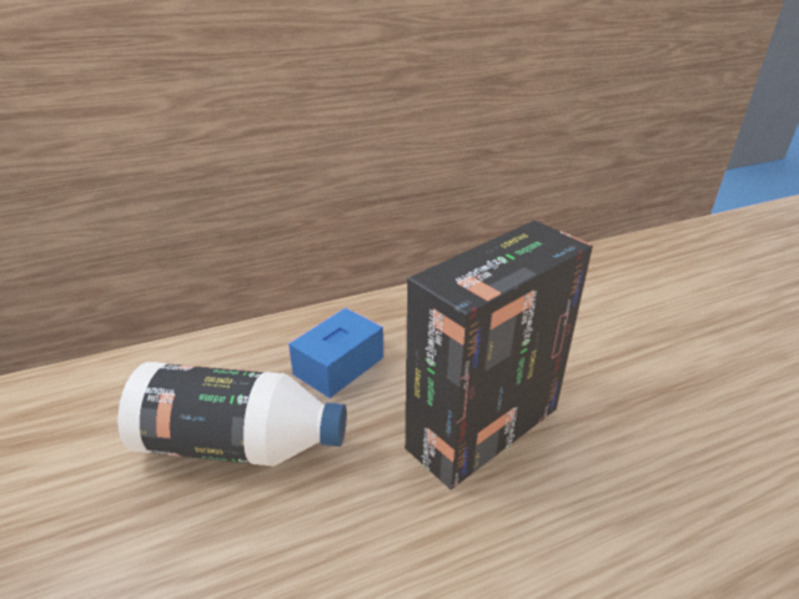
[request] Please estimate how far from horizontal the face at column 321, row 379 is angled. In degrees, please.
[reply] 90 deg
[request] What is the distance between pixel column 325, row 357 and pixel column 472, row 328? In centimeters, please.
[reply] 17.4 centimeters
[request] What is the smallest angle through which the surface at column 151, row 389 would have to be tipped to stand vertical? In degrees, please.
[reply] 68 deg
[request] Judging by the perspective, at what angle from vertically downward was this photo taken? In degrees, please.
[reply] 56 deg
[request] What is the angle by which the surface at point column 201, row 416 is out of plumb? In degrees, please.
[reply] 42 deg
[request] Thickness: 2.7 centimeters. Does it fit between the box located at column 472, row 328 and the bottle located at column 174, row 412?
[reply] yes
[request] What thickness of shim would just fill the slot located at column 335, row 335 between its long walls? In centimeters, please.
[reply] 1.2 centimeters
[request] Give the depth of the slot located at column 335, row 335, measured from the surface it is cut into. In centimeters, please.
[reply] 0.4 centimeters
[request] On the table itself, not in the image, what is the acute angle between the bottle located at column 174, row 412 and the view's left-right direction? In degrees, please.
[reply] 7 deg
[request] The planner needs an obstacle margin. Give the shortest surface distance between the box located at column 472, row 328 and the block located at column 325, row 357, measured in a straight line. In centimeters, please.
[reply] 8.1 centimeters
